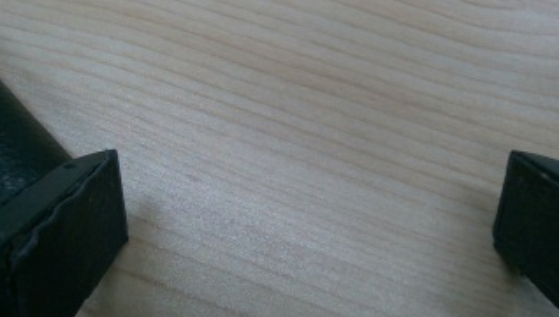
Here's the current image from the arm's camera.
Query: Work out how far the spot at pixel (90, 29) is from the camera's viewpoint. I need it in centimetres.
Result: 12.3 cm
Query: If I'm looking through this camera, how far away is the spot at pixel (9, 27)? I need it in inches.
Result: 4.9 in
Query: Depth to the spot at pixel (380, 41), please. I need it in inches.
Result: 4.8 in
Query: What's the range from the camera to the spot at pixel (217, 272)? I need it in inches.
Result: 3.6 in
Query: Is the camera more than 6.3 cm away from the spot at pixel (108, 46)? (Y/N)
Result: Y
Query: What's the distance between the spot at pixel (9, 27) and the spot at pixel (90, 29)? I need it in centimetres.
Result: 2.7 cm
